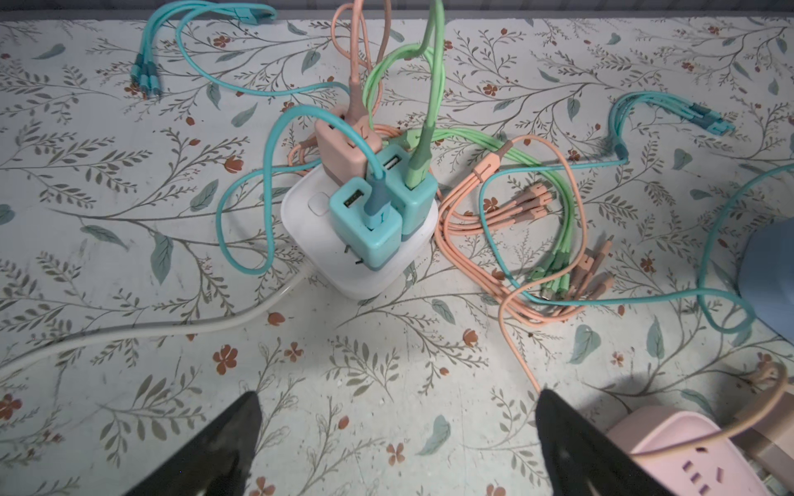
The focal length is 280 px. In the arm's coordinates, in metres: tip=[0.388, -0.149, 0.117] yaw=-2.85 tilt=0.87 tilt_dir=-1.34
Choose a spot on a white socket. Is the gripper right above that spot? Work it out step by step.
White socket: pixel (369, 275)
Spot straight below the gripper: (384, 391)
Offset right in the image ≈ -0.011 m
Offset up in the image ≈ 0.067 m
Image right, in the arm's axes = (cos(yaw), sin(yaw)) = (cos(-2.85), sin(-2.85)) = (-0.958, -0.287)
Image up, in the arm's axes = (-sin(yaw), cos(yaw)) = (0.287, -0.958)
Move = offset right * image right + offset up * image up = -0.011 * (-0.958, -0.287) + 0.067 * (0.287, -0.958) = (0.030, -0.061) m
Target = tip + move = (0.388, -0.149) + (0.030, -0.061) = (0.418, -0.210) m
Distance to move = sqrt(0.030^2 + (-0.061)^2) = 0.068 m
Lined up (within 0.02 m)? 0.068 >= 0.02, so no
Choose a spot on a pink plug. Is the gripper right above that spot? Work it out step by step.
Pink plug: pixel (339, 146)
Spot straight below the gripper: (384, 391)
Offset right in the image ≈ -0.030 m
Offset up in the image ≈ 0.127 m
Image right, in the arm's axes = (cos(yaw), sin(yaw)) = (cos(-2.85), sin(-2.85)) = (-0.958, -0.287)
Image up, in the arm's axes = (-sin(yaw), cos(yaw)) = (0.287, -0.958)
Move = offset right * image right + offset up * image up = -0.030 * (-0.958, -0.287) + 0.127 * (0.287, -0.958) = (0.065, -0.113) m
Target = tip + move = (0.388, -0.149) + (0.065, -0.113) = (0.453, -0.262) m
Distance to move = sqrt(0.065^2 + (-0.113)^2) = 0.130 m
Lined up (within 0.02 m)? 0.130 >= 0.02, so no
